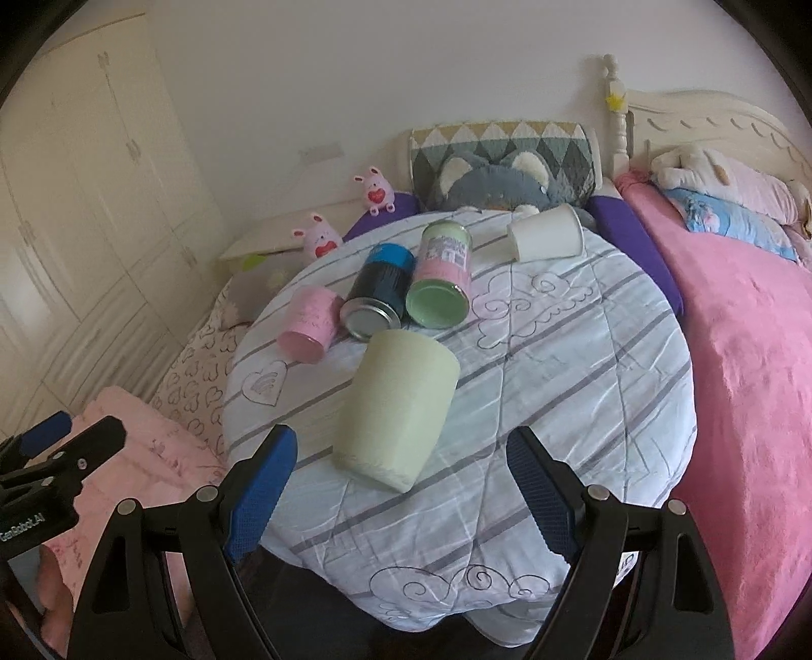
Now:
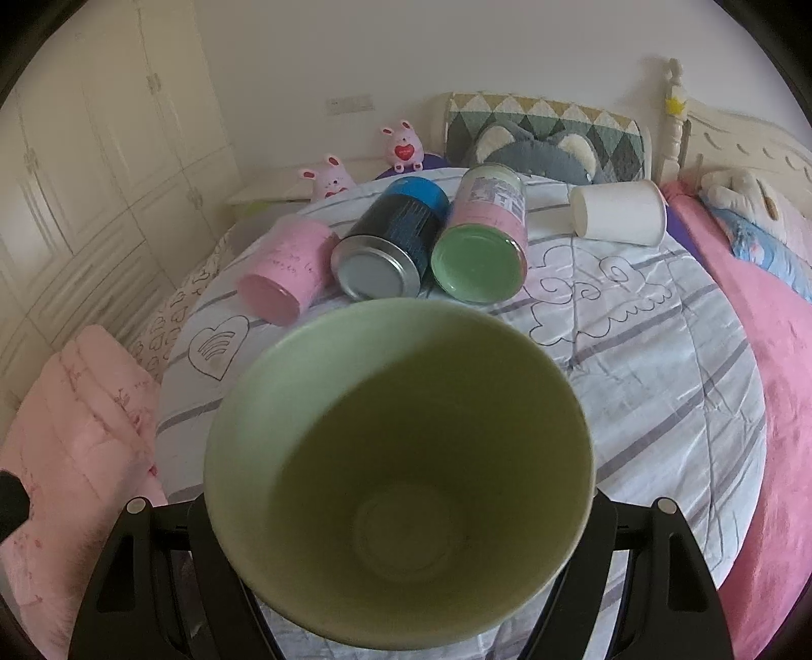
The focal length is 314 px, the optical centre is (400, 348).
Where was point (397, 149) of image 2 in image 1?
[370, 194]
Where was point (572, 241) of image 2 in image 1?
[511, 267]
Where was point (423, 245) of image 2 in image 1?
[398, 297]
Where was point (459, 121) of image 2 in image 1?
[421, 158]
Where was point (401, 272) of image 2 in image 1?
[387, 318]
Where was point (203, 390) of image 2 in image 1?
[263, 414]
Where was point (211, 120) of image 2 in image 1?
[192, 180]
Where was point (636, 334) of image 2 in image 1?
[557, 329]
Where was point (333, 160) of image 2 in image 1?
[317, 218]
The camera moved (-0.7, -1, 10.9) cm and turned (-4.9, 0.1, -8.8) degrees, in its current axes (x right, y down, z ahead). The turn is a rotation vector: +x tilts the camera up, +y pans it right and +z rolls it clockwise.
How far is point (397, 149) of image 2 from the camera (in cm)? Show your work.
Match in image 1: (370, 194)
Lens distortion: too large to triangulate
Estimated depth ~ 78.2 cm
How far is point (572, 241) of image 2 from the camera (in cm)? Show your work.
Match in image 1: (511, 267)
Lens distortion: too large to triangulate
Estimated depth ~ 25.5 cm
